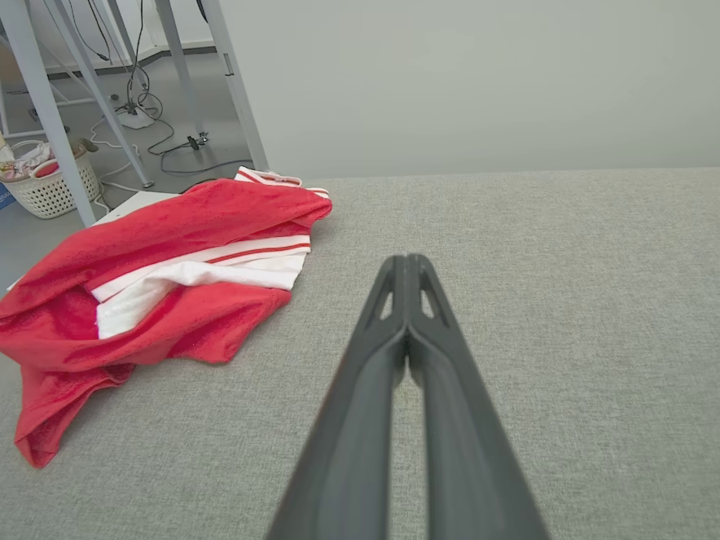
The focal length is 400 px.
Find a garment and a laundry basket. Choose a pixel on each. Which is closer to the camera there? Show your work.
Garment: pixel (160, 283), depth ≈ 26.4 cm
Laundry basket: pixel (41, 194), depth ≈ 112.3 cm
Depths: 26.4 < 112.3
Closer to the camera: garment
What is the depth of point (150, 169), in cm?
138.7
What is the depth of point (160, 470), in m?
0.217
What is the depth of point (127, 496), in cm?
20.8
